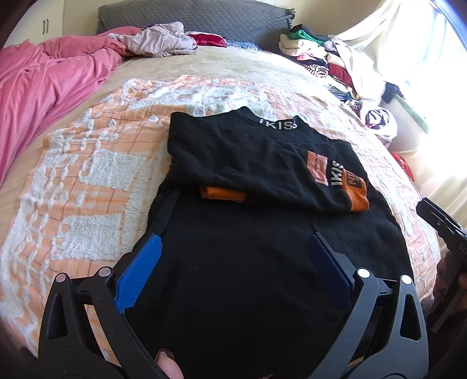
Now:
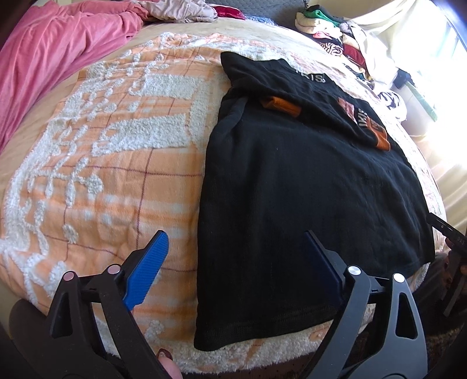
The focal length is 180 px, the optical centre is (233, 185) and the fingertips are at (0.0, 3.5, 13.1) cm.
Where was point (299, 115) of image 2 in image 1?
[244, 201]
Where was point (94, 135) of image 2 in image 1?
[53, 227]
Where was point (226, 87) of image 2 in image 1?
[167, 166]
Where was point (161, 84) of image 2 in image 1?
[105, 168]
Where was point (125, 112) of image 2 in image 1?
[74, 205]
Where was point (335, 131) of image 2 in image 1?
[292, 211]
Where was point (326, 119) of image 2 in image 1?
[277, 201]
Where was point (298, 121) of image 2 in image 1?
[241, 209]
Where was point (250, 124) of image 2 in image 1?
[173, 235]
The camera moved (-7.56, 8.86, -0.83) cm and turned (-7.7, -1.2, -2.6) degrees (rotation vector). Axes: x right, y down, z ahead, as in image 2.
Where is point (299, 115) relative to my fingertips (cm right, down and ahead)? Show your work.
In image 1: (244, 201)
Lens distortion: too large to triangulate
Estimated depth ≈ 22.6 cm
Right of the camera ≈ 9.3 cm
Down from the camera ≈ -9.8 cm
Offset = (right, down, depth) - fingertips = (9.3, -9.8, 22.6) - (0.0, 3.5, 13.1) = (9.3, -13.3, 9.5) cm
Between the fingers? no
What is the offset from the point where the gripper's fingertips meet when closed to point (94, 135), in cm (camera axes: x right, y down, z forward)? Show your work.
In image 1: (53, 227)
Lens distortion: too large to triangulate
Estimated depth ≈ 16.4 cm
Right of the camera ≈ -16.8 cm
Down from the camera ≈ -6.1 cm
Offset = (right, down, depth) - fingertips = (-16.8, -6.1, 16.4) - (0.0, 3.5, 13.1) = (-16.8, -9.6, 3.3) cm
Between the fingers? no
